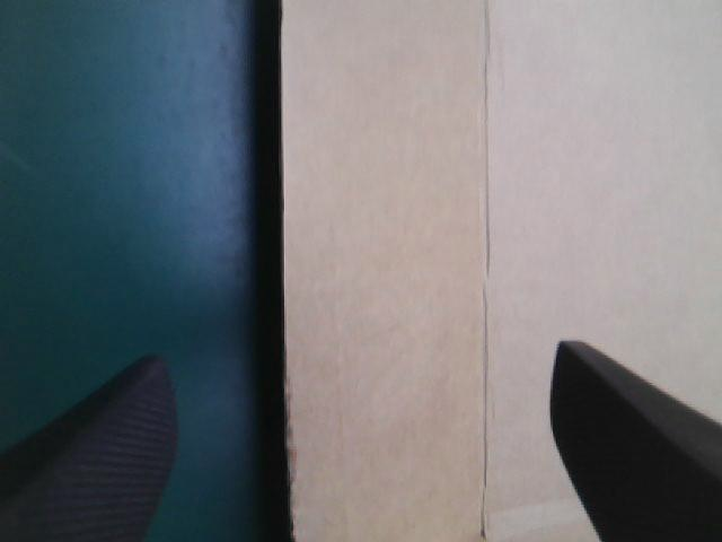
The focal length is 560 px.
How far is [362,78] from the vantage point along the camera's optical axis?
221mm

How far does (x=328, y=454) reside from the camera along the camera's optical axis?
8.60 inches

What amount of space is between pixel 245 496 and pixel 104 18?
0.175 metres

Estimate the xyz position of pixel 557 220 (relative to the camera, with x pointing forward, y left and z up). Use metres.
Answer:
(0.255, -0.092, 0.010)

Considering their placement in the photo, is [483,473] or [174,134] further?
[483,473]

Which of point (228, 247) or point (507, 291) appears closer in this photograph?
point (228, 247)

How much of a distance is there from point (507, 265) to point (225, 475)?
142 millimetres

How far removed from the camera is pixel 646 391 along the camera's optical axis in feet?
0.308

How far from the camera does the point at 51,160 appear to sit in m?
0.183

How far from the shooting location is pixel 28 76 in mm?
181

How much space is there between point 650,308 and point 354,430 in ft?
0.522

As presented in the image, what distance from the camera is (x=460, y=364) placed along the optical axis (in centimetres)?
23.8

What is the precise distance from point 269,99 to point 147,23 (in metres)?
0.048

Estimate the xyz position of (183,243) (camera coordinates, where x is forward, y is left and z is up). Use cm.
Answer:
(19.8, 6.1, 0.0)

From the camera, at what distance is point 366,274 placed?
0.222m

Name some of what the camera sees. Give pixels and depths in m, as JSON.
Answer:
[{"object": "box", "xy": [384, 283], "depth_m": 0.225}]

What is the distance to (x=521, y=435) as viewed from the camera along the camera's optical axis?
0.250m
